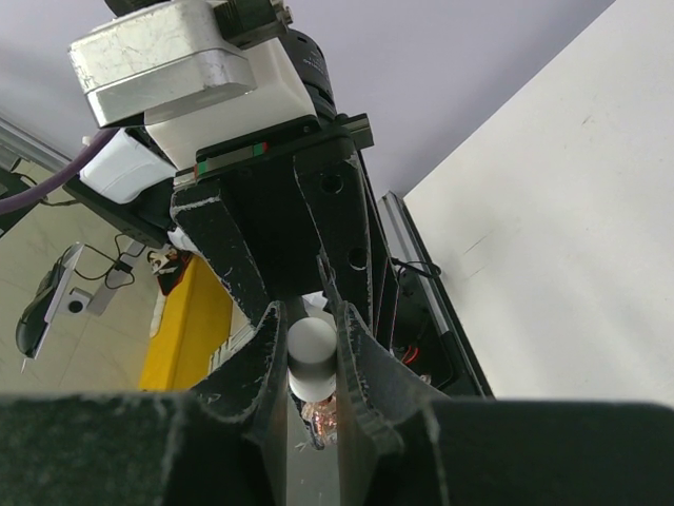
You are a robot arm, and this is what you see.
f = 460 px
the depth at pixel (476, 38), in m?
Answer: 0.68m.
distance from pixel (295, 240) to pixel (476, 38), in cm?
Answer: 62cm.
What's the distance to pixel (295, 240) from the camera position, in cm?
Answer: 19cm.
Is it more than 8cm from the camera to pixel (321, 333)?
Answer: Yes.
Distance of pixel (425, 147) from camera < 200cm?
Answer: Yes.
